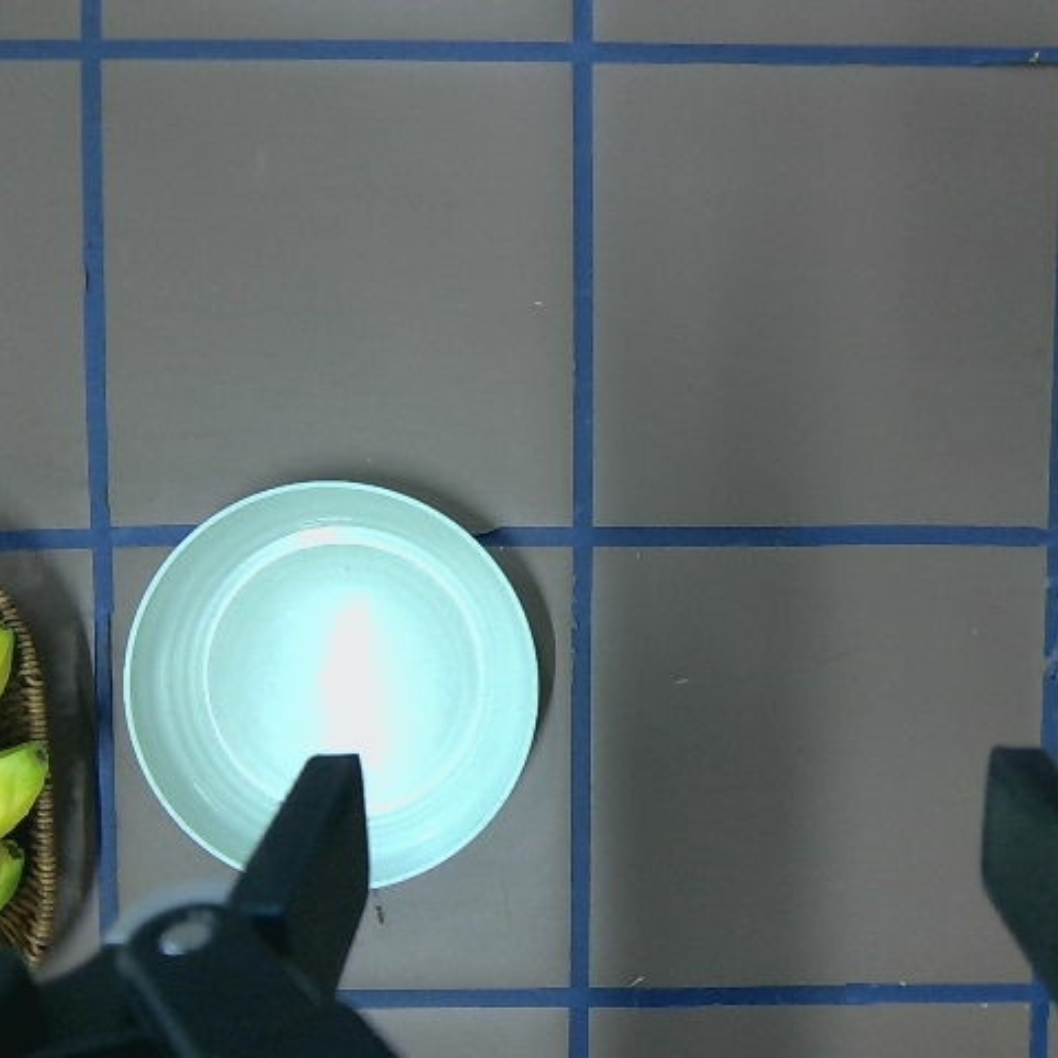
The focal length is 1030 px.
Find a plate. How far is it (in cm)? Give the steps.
Location: (329, 618)
Endpoints: (129, 650), (536, 710)
Apparent size = √((536 - 129)² + (710 - 650)²) = 411 px
True size ≈ 19.7 cm
Distance = focal length × true size / apparent size = 1030 × 19.7 / 411 = 49.4 cm
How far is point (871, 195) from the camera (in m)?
0.507
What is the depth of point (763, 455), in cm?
51.3
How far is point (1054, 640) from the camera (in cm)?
52.1
